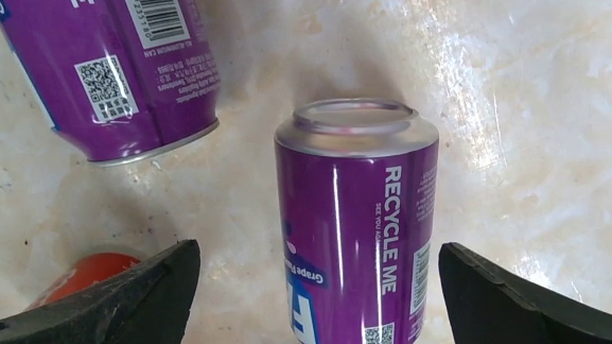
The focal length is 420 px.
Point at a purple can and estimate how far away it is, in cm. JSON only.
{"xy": [359, 242], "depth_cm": 15.0}
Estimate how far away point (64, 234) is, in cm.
22.9
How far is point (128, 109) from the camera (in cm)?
13.6
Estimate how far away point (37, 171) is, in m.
0.21
